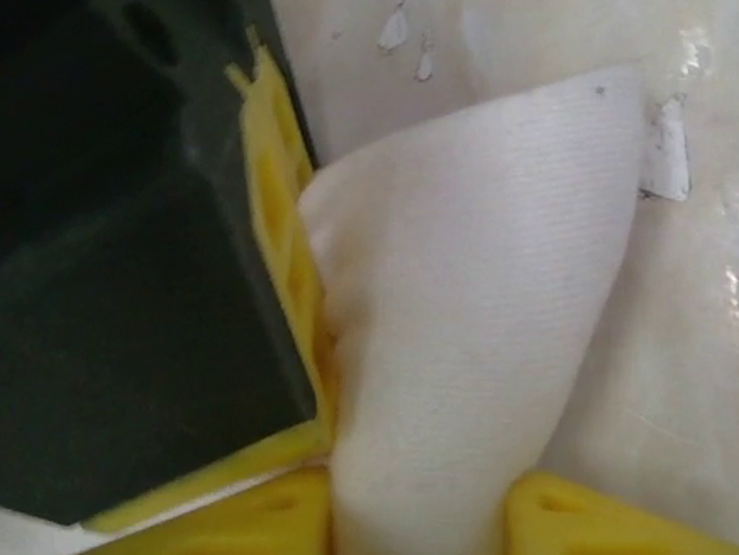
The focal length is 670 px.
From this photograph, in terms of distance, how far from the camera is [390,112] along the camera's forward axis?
125 millimetres

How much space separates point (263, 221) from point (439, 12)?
0.254ft

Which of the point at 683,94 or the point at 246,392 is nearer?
the point at 246,392

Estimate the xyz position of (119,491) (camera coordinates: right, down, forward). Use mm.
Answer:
(-28, 24, 78)

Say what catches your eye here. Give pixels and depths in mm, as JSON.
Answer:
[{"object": "white sock", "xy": [466, 289], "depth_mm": 82}]

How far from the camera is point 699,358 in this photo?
0.090 meters

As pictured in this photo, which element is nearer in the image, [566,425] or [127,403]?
[127,403]

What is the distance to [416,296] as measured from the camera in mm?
85

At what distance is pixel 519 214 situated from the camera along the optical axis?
8.1 cm

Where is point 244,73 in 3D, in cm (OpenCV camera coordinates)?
(-1.3, -2.1, 6.9)

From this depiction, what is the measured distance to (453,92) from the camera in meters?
0.119

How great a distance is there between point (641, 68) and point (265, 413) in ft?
0.251

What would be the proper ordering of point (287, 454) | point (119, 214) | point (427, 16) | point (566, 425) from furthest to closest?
point (427, 16) > point (566, 425) > point (287, 454) > point (119, 214)

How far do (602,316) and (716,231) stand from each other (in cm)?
2.0

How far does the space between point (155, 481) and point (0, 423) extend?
0.68 inches

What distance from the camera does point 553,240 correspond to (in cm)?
8.1

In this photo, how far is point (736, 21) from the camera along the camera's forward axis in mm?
94

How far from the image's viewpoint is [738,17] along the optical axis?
9.4 centimetres
